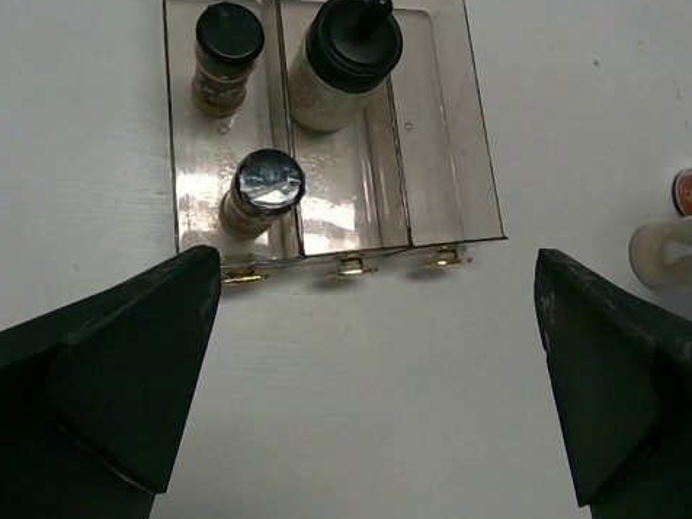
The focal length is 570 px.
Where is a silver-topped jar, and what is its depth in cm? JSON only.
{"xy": [268, 183], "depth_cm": 33.6}
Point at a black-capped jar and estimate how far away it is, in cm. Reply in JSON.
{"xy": [228, 31], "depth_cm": 34.7}
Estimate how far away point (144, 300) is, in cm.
10.6
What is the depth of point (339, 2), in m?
0.372
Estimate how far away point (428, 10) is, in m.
0.530
